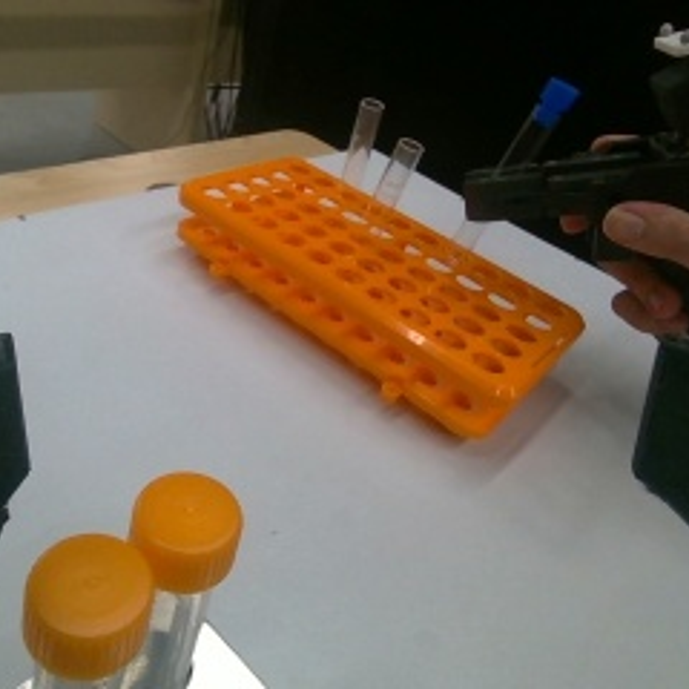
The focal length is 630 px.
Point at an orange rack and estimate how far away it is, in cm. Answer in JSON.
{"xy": [432, 317], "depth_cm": 33.9}
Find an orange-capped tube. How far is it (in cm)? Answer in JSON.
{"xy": [87, 595], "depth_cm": 9.9}
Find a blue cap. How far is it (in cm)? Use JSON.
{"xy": [558, 96], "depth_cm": 33.3}
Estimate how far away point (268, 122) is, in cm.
155.0
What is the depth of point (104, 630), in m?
0.096
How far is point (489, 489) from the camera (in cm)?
31.5
